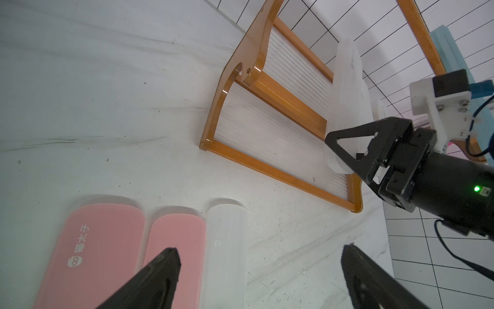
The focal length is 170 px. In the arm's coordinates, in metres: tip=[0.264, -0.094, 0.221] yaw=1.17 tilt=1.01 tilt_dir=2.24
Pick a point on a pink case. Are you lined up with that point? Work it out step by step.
Pink case: at (93, 262)
Spot straight below the gripper: (170, 237)
Gap right in the picture ≈ -0.075 m
Gap up in the picture ≈ -0.022 m
Picture right, in the arm's axes = (cos(yaw), sin(yaw)) = (cos(1.17), sin(1.17)) = (0.390, 0.921)
Picture up, in the arm's axes = (-sin(yaw), cos(yaw)) = (-0.921, 0.390)
Move = gap right * picture right + gap up * picture up = -0.075 * (0.390, 0.921) + (-0.022) * (-0.921, 0.390) = (-0.009, -0.078) m
Goal = tip + move = (0.264, -0.094) + (-0.009, -0.078) = (0.255, -0.172) m
Length of the move = sqrt((-0.009)^2 + (-0.078)^2) = 0.079 m
Lined up (within 0.02 m)? 0.079 >= 0.02, so no
